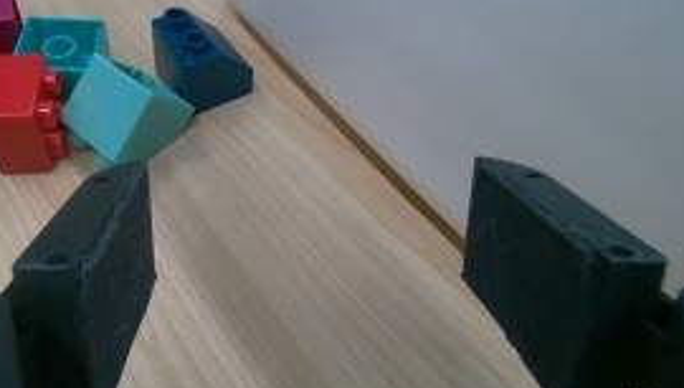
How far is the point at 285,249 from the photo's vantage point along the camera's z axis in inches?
7.67

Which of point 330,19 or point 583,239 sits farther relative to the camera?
point 330,19

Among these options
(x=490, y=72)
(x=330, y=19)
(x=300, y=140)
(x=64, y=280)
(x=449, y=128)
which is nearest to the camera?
(x=64, y=280)

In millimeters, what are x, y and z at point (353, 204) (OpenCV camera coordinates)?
(4, 4, 212)

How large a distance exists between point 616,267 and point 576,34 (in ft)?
0.255

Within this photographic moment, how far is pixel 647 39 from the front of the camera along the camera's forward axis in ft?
0.400

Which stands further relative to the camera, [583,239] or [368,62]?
[368,62]

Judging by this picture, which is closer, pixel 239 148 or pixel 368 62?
pixel 368 62

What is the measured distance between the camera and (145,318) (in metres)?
0.171

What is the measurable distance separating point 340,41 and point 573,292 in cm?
14.5

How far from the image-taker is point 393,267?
200 millimetres

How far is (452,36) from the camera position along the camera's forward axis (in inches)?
6.28

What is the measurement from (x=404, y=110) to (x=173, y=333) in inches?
4.15

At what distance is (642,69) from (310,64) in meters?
0.129

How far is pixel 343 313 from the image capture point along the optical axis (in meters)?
0.186

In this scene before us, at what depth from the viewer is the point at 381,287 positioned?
0.195 m

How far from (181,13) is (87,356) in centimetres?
17.5

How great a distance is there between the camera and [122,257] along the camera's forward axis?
0.078 metres

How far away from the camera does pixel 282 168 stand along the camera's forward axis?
0.215 metres

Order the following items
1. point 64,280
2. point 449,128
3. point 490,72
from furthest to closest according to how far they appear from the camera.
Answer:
point 449,128
point 490,72
point 64,280

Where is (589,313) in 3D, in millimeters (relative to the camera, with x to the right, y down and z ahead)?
(31, 15, 75)

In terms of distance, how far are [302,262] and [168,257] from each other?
0.046 metres

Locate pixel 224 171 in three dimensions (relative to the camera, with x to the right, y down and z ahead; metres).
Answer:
(-0.046, -0.009, 0.209)
